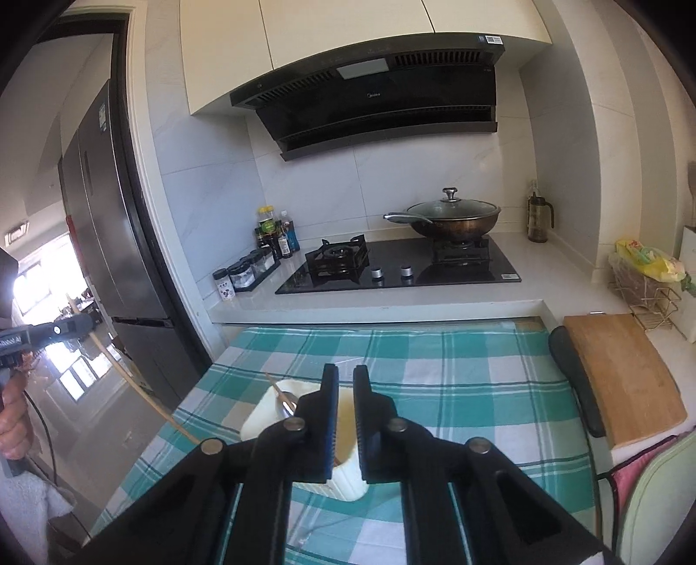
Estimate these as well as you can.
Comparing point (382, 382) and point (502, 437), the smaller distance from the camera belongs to point (502, 437).
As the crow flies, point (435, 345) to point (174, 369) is 1173 millimetres.
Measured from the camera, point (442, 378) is 485 millimetres away.
